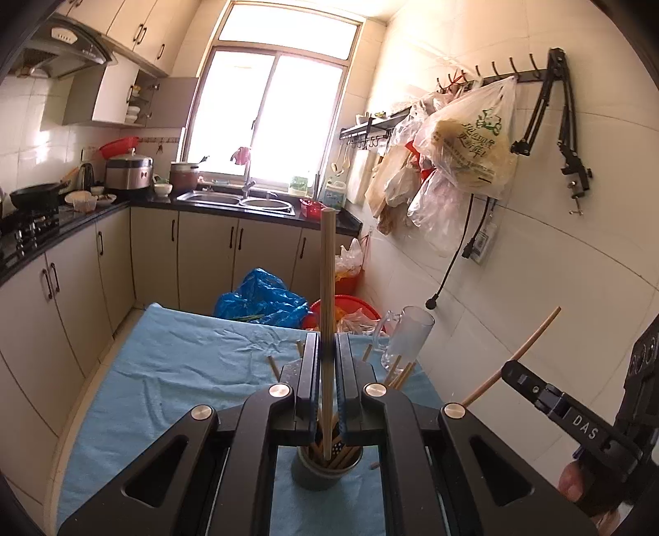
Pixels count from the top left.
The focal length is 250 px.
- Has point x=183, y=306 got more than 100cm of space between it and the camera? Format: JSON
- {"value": true}
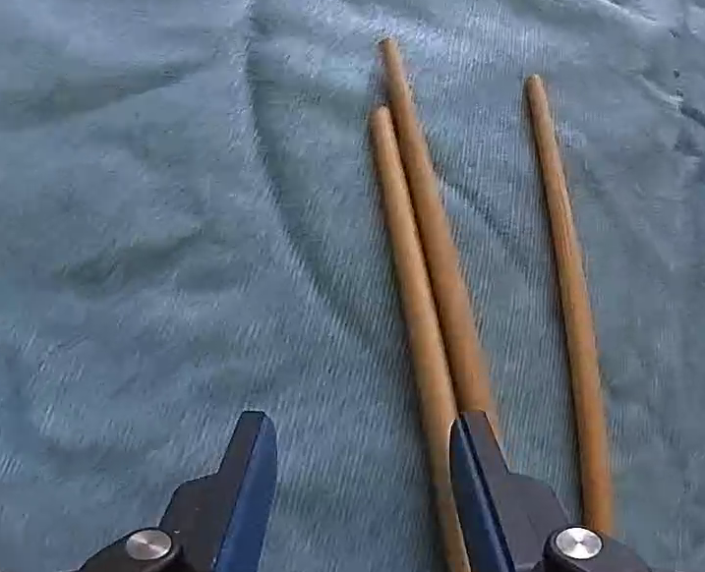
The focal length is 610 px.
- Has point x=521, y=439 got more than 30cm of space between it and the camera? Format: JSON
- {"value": false}
